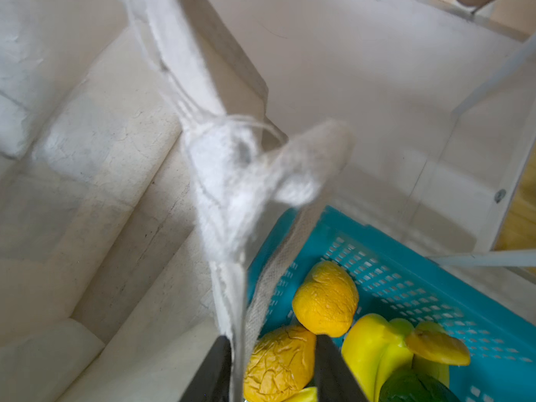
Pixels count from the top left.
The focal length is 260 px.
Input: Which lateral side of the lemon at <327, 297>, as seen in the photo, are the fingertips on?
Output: Left
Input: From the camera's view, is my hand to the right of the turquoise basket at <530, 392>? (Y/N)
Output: N
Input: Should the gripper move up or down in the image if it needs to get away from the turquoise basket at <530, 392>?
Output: Up
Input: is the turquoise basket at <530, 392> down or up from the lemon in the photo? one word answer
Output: Down
